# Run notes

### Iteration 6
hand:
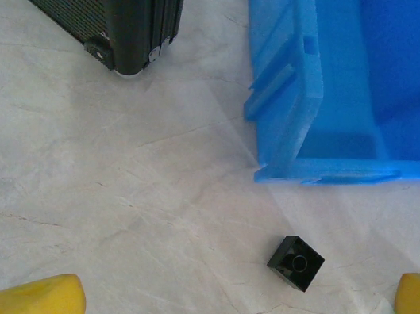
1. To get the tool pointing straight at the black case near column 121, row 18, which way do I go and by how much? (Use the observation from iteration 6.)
left 2.5 inches, up 3.0 inches

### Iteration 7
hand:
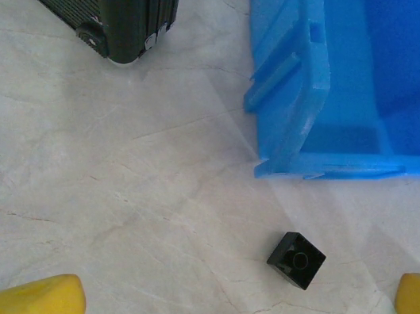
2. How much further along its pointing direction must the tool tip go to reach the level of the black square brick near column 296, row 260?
~4.6 inches
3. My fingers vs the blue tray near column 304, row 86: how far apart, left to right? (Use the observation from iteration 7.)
right 1.4 inches
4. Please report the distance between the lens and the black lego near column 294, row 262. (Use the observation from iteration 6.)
~9.7 inches
